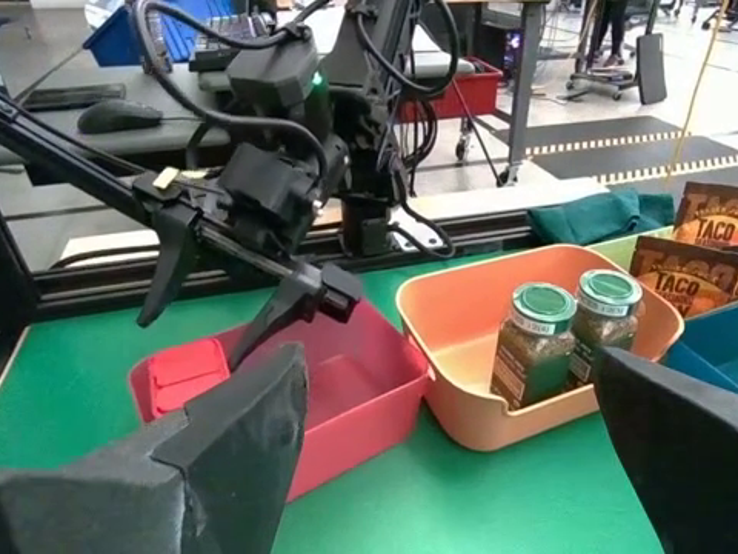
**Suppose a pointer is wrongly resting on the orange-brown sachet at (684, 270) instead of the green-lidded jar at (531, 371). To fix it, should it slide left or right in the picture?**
Left

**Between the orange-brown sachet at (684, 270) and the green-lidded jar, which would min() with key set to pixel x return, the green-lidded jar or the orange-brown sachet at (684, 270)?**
The green-lidded jar

